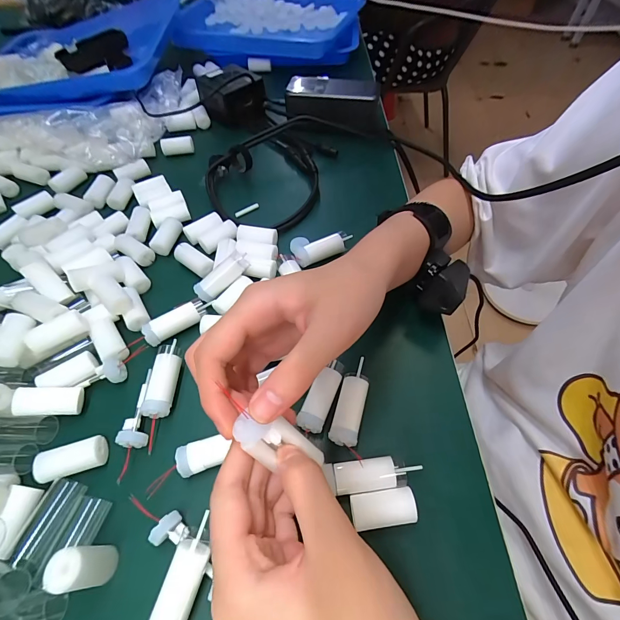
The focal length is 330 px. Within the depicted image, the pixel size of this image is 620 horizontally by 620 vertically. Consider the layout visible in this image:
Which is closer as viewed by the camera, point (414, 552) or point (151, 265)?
point (414, 552)

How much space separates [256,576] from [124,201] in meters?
0.421

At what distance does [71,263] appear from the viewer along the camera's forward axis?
31.6 cm

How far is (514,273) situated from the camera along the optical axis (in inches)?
12.86

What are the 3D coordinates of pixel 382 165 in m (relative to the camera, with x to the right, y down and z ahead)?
(0.103, -0.202, 0.475)

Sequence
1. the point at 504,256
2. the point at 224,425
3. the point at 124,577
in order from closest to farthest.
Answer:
the point at 224,425 → the point at 124,577 → the point at 504,256

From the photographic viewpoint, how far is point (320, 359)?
6.37 inches

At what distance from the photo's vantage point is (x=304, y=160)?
1.453ft

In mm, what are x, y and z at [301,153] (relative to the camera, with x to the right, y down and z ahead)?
(-11, -205, 450)

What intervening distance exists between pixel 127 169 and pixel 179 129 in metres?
0.132

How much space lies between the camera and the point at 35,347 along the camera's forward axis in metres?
0.269

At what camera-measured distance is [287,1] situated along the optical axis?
69.9 centimetres

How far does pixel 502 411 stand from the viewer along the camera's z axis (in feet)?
1.204

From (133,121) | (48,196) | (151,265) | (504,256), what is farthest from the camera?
(133,121)

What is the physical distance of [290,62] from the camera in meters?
0.606

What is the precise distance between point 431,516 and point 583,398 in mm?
175

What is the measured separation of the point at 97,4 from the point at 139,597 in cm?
100.7

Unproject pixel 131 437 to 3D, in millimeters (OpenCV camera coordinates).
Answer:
(-127, 92, 238)

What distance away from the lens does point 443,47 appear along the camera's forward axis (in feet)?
4.333

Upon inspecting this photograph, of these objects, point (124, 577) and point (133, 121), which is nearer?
point (124, 577)

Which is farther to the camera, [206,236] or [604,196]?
[206,236]

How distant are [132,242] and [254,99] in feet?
0.977

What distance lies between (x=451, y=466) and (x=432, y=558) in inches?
2.38
